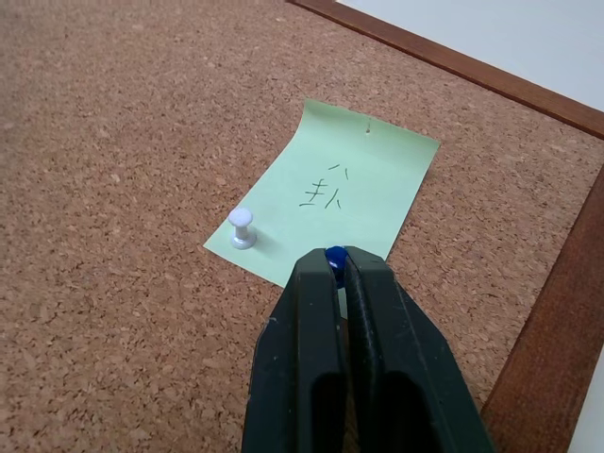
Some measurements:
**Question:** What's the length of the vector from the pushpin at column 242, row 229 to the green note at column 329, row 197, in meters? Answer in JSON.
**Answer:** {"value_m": 0.034}

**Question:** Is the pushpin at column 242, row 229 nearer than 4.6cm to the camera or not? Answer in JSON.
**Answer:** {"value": false}

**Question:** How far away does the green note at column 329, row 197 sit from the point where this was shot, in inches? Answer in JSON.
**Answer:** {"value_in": 5.0}

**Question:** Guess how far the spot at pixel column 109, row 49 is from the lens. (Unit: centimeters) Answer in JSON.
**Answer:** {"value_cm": 17.6}

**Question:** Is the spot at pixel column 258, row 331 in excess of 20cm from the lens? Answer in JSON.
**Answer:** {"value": false}

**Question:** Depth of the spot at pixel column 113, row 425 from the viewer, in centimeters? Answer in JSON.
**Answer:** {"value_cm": 8.2}

